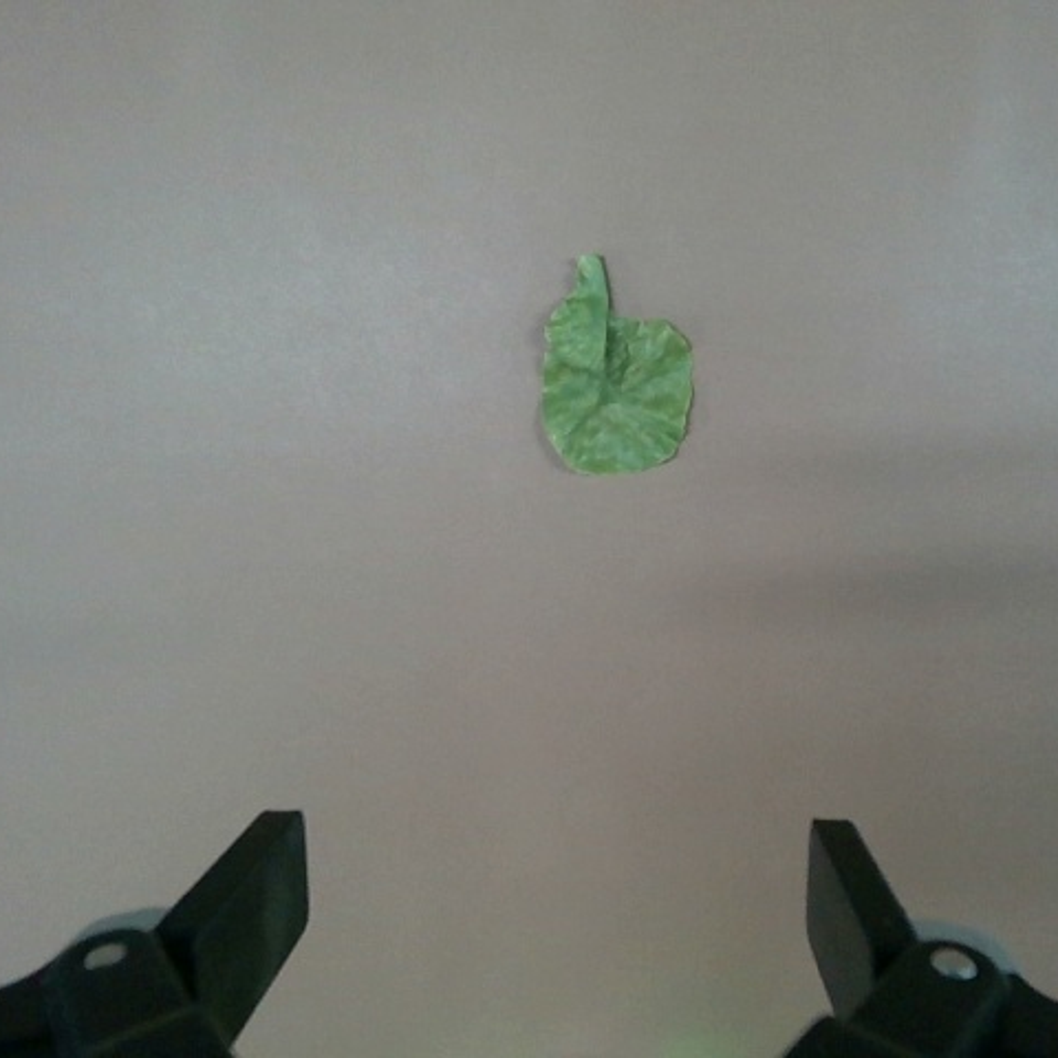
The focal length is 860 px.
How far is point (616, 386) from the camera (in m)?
0.59
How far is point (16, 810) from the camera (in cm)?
64.8
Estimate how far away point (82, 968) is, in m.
0.10
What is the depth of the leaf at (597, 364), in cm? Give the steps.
True span: about 9.9 cm
Edges: (545, 364), (691, 364)
Span in pixels = 691 - 545 = 146 px
Distance from the camera = focal length * true span / span in pixels = 860 * 9.9 / 146 = 58.3 cm
